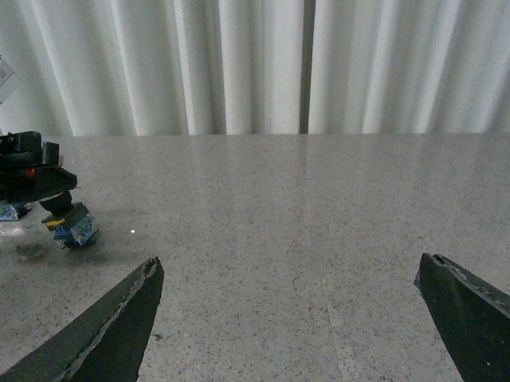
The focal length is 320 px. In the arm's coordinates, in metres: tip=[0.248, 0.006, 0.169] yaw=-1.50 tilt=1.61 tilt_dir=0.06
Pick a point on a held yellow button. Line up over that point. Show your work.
Held yellow button: at (71, 227)
Going straight down, the gripper lands: below the image
Gap right in the image ≈ -0.200 m
Gap up in the image ≈ 0.193 m
Image right, in the arm's axes = (cos(yaw), sin(yaw)) = (cos(-1.50), sin(-1.50)) = (0.071, -0.997)
Image up, in the arm's axes = (-sin(yaw), cos(yaw)) = (0.997, 0.071)
Move = gap right · image right + gap up · image up = -0.200 · (0.071, -0.997) + 0.193 · (0.997, 0.071) = (0.178, 0.213) m
Goal = tip + move = (0.248, 0.006) + (0.178, 0.213) = (0.426, 0.219) m
Length of the move = √(0.178² + 0.213²) = 0.278 m
Lined up already (within 0.02 m)? 0.278 ≥ 0.02, so no
